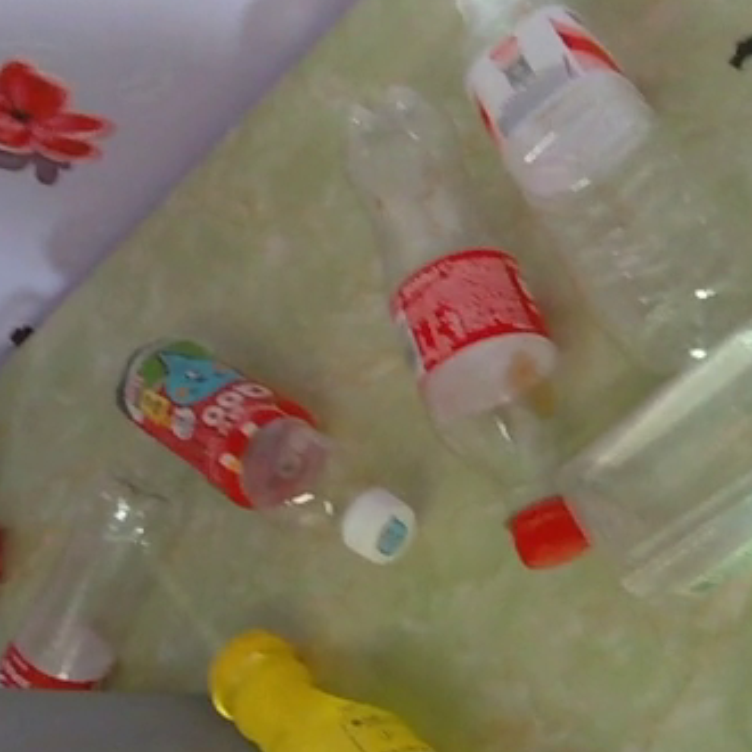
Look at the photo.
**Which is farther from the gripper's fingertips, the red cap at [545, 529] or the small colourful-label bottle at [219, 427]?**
the small colourful-label bottle

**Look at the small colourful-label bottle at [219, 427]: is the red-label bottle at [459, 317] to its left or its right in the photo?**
right

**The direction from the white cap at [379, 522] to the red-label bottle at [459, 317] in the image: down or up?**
up

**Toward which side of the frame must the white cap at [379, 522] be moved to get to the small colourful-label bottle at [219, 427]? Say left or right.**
left

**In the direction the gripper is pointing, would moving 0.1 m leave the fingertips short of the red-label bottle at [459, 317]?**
yes

